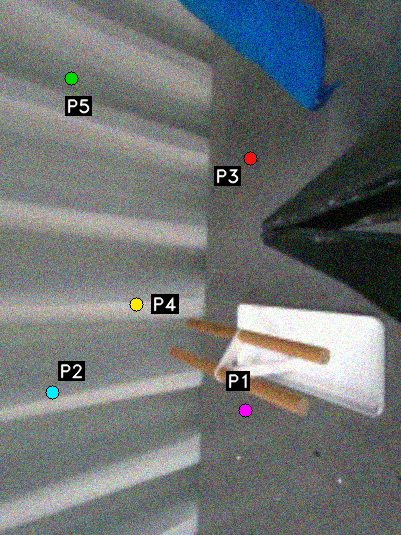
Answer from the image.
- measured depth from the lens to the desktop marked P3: 57.2 cm
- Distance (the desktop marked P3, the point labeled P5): 33.8 cm
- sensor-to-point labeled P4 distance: 59.0 cm
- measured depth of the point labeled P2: 51.4 cm
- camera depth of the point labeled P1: 55.3 cm
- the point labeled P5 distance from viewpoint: 56.7 cm
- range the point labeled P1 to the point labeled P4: 25.6 cm
